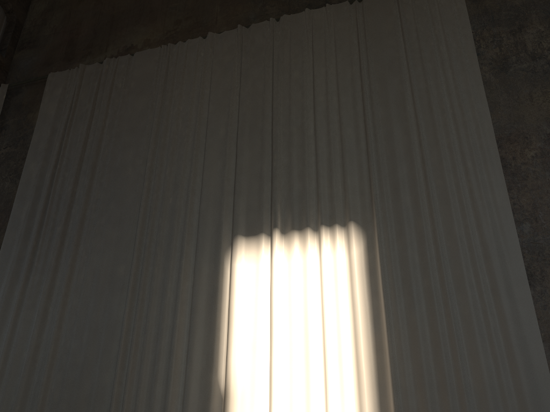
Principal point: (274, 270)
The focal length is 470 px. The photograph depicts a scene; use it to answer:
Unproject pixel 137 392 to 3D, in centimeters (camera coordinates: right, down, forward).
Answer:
(-176, 158, 606)

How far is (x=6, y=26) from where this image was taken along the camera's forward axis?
34.5ft

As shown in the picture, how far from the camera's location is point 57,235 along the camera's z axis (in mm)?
7520

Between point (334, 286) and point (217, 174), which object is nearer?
point (334, 286)

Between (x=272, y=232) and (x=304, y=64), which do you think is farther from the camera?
(x=304, y=64)

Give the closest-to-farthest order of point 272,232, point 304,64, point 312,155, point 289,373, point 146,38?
point 289,373 → point 272,232 → point 312,155 → point 304,64 → point 146,38

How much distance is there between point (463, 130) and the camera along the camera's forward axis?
6312mm

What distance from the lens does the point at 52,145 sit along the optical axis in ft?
28.0

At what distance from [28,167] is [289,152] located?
190 inches

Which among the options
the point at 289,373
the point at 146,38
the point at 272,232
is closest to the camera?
the point at 289,373

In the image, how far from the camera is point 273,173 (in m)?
6.83

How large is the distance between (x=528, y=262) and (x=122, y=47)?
8.31 m

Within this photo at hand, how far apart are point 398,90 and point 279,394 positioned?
462 centimetres

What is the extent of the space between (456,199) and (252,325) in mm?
3038

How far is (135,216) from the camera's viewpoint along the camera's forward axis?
729 centimetres

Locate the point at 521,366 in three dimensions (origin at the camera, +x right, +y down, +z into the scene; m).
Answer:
(2.60, 1.02, 4.97)

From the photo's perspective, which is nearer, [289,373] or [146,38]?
[289,373]

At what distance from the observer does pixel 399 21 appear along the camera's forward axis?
7.46m

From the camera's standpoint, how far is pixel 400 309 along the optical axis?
5590mm

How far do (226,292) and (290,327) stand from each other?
1076 mm

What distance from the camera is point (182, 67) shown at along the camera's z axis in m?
8.33

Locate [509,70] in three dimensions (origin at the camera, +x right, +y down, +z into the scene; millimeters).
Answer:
(3325, -2822, 6679)

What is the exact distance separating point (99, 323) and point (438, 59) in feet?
20.4
